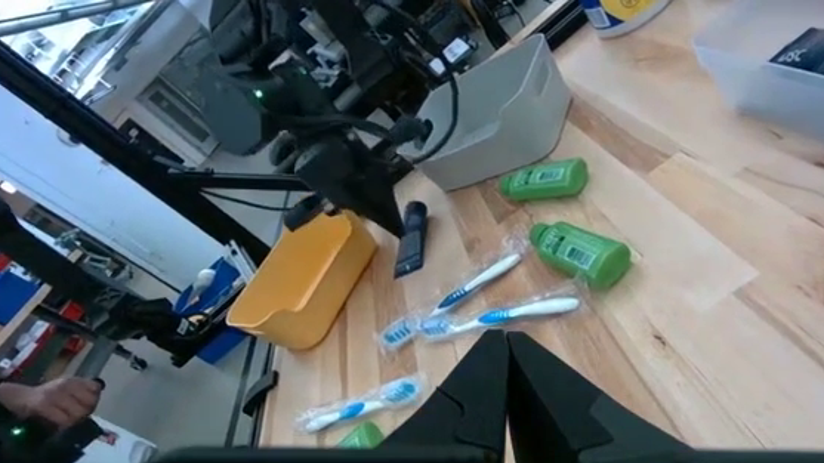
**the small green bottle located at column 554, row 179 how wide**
approximately 3.6 centimeters

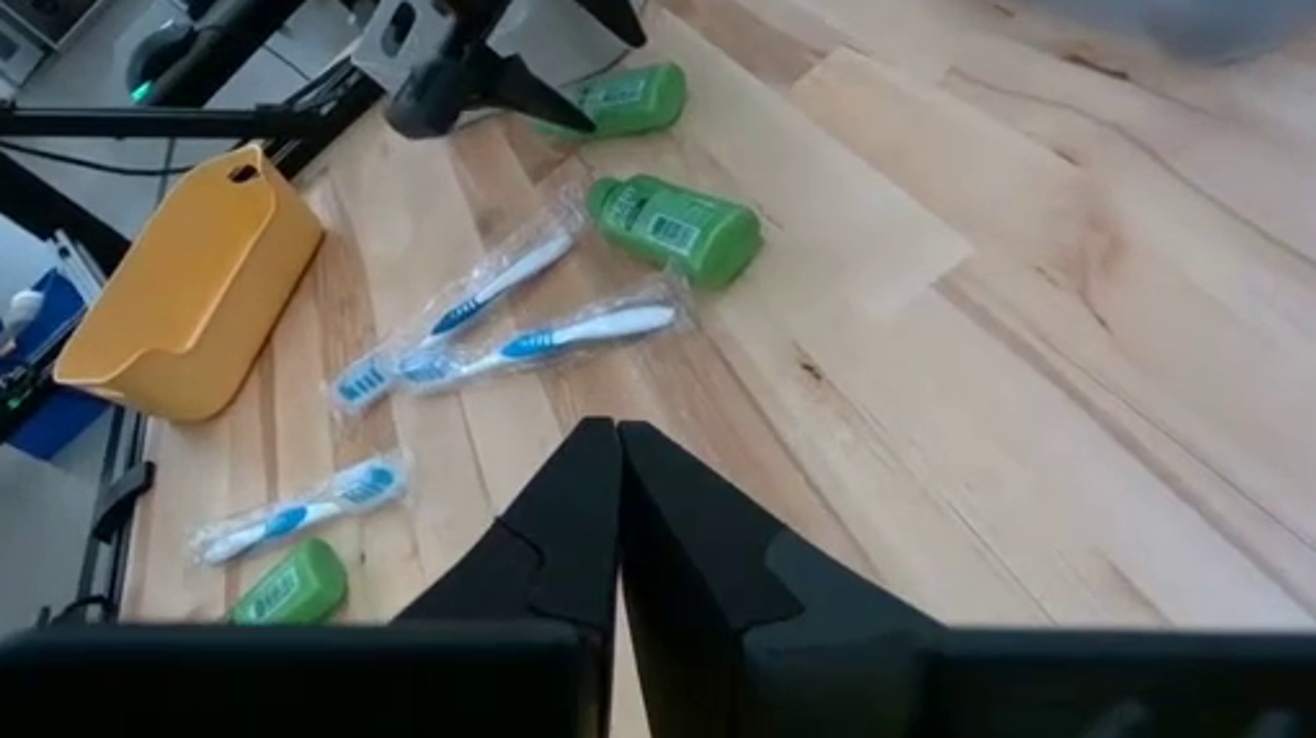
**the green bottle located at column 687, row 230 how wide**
approximately 3.6 centimeters

